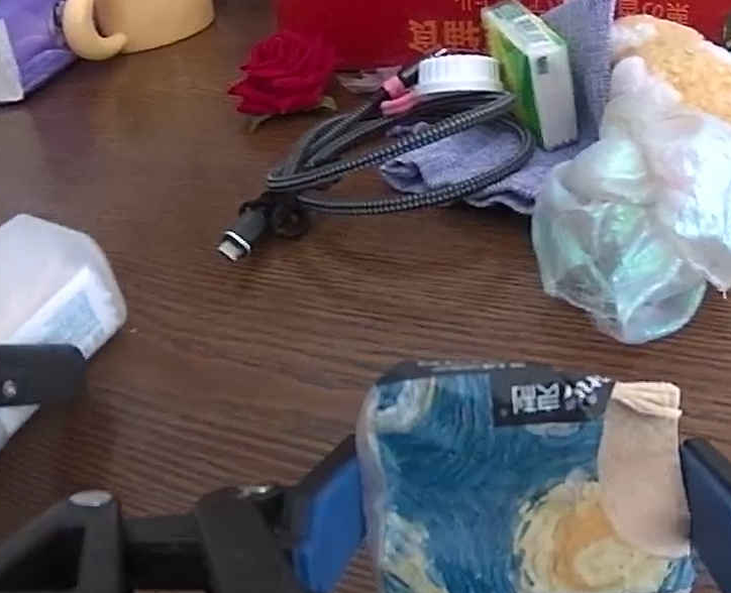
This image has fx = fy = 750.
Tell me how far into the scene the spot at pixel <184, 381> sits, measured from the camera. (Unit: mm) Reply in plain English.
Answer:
I'd estimate 244 mm.
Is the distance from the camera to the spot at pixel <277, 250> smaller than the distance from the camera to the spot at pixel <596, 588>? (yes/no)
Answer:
no
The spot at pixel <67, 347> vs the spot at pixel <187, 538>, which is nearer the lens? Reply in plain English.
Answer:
The spot at pixel <187, 538> sits closer.
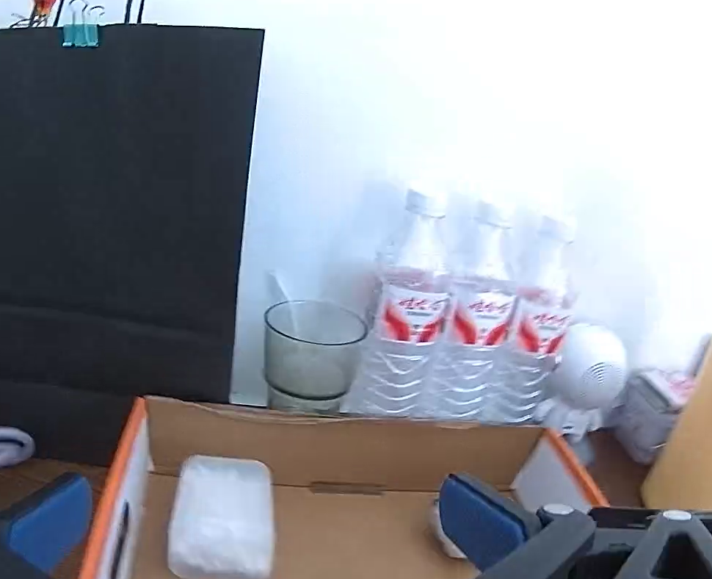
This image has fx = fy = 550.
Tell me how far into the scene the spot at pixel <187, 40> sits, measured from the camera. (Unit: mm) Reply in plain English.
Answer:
I'd estimate 297 mm.
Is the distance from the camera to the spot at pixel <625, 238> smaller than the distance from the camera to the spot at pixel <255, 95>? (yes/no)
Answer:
no
